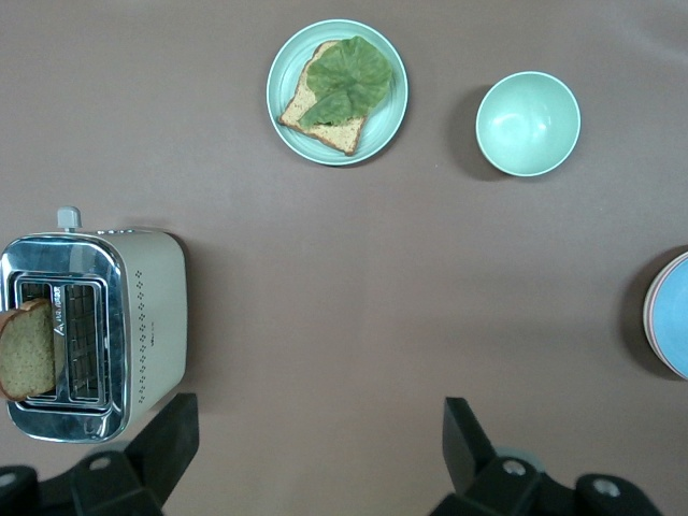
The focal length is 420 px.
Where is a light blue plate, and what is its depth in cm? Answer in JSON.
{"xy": [385, 118], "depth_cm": 59.6}
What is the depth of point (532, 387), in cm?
63.2
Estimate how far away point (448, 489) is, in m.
0.656
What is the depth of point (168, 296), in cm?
57.5
